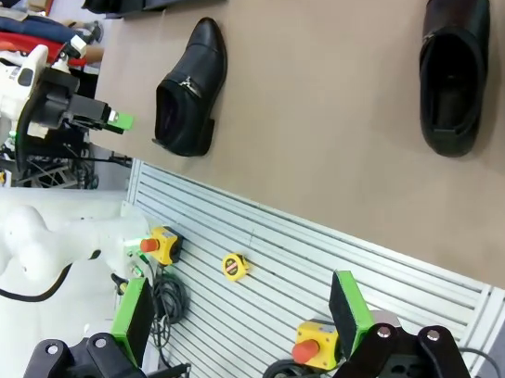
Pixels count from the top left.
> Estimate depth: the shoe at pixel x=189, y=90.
0.564 metres
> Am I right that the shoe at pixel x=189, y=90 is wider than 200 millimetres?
Nope
